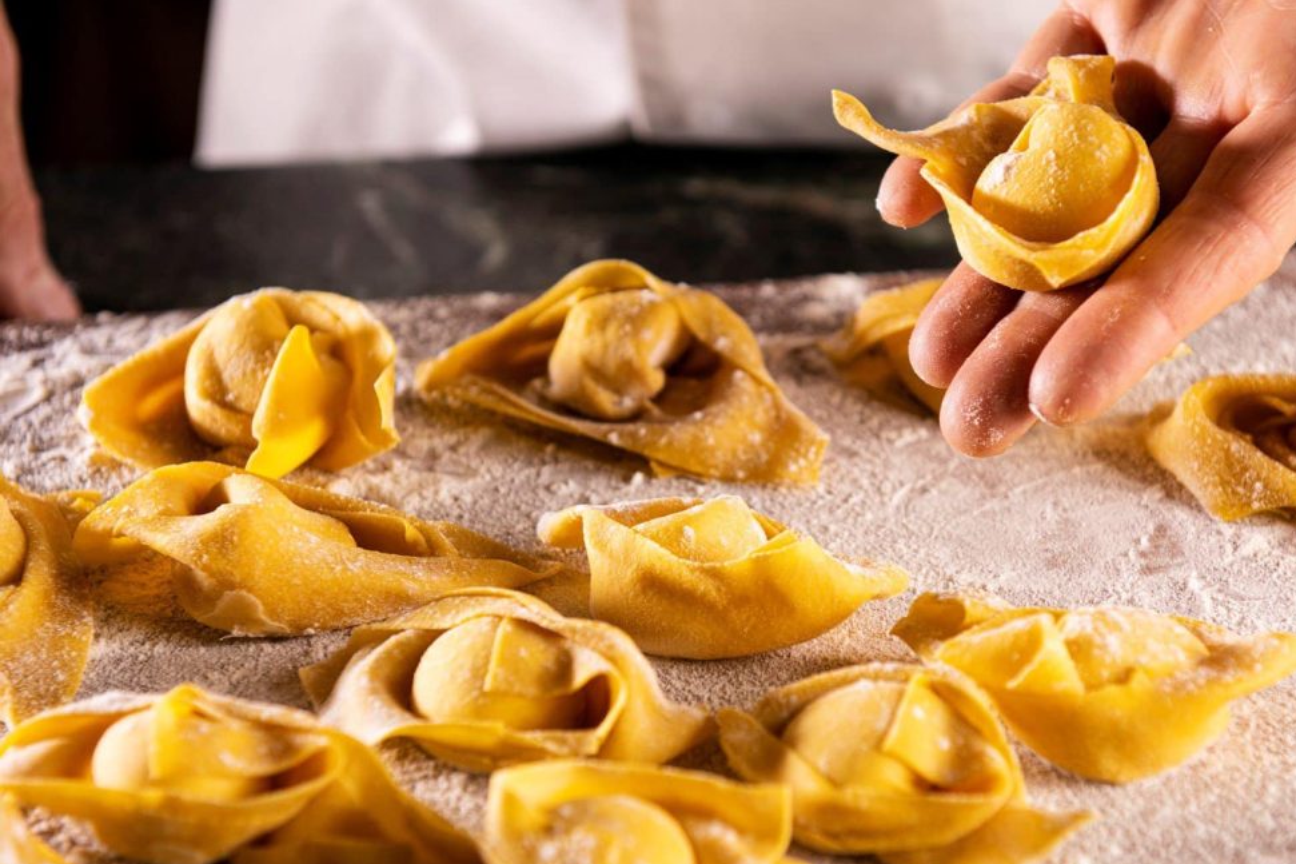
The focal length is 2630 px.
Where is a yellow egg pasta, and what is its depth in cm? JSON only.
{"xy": [286, 549], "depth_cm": 38.3}
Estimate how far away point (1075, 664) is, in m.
0.356
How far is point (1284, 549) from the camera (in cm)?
40.7
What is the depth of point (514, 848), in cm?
32.2
